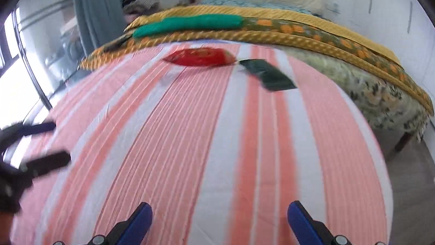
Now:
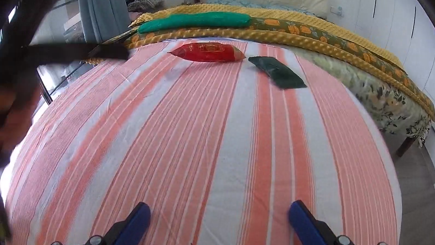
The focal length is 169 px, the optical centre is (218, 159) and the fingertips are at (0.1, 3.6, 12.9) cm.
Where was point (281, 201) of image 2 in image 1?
[266, 200]
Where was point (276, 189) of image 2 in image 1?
[261, 189]
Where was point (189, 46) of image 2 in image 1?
[181, 52]
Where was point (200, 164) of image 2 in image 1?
[190, 166]
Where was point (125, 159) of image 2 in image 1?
[123, 164]
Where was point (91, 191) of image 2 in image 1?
[93, 193]
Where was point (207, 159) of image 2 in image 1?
[198, 162]
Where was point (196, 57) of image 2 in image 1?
[188, 63]
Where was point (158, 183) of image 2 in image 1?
[153, 186]
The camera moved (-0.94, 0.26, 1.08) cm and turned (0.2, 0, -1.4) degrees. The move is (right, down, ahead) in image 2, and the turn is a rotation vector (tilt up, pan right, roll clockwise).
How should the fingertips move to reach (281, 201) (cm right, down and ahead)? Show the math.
In image 1: (266, 200)
Lens distortion: too large to triangulate
Depth ≈ 11.4 cm
Right of the camera ≈ 4.6 cm
Down from the camera ≈ 3.0 cm
Offset = (right, down, depth) - fingertips = (4.6, 3.0, 11.4) - (0.1, 3.6, 12.9) = (4.5, -0.6, -1.5) cm
If I closed now, would that point be between the fingertips? maybe
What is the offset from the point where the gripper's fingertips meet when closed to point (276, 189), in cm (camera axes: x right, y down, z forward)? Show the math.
In image 1: (261, 189)
Lens distortion: small
Without the rotation = (261, 189) rotated by (-0.2, 0, 1.4) degrees = (260, 191)
Shift in x = 260 - 276 = -16 px
Pixels from centre = 260 - 218 = 42 px
Depth = (focal length * move right - pixels from centre * move ahead) / shift = (169 * (-0.94) - 42 * 1.08) / (-16) = (-158.86 - 45.36) / (-16) = -204.22 / (-16) = 12.8 cm
Right of the camera ≈ 4.6 cm
Down from the camera ≈ 2.4 cm
Offset = (right, down, depth) - fingertips = (4.6, 2.4, 12.8) - (0.1, 3.6, 12.9) = (4.5, -1.2, -0.1) cm
If I closed now, would that point be between the fingertips? maybe
